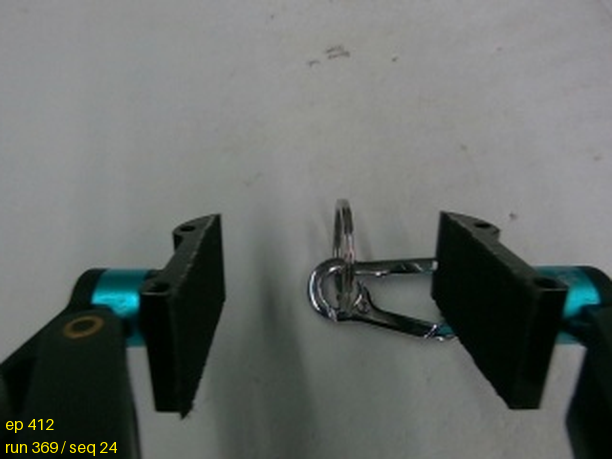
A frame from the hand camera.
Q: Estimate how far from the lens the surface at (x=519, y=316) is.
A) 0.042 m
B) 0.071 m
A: B) 0.071 m
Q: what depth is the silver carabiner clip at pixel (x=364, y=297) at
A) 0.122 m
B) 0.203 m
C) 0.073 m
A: A) 0.122 m
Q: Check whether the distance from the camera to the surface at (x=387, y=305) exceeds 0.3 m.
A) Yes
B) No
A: B) No
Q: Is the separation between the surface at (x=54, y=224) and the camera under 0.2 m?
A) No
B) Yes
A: B) Yes
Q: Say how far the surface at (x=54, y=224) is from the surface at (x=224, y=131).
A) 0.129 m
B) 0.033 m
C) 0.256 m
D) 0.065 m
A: D) 0.065 m
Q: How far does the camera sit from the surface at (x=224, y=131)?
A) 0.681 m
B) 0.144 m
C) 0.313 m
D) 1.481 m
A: B) 0.144 m
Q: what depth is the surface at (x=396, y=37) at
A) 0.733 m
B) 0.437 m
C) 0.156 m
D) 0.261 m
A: C) 0.156 m
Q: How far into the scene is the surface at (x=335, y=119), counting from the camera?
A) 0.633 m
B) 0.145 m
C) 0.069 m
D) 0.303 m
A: B) 0.145 m
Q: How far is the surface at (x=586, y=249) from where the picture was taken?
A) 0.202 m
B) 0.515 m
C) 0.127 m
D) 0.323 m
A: C) 0.127 m
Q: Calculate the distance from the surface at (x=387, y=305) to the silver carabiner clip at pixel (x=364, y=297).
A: 0.007 m
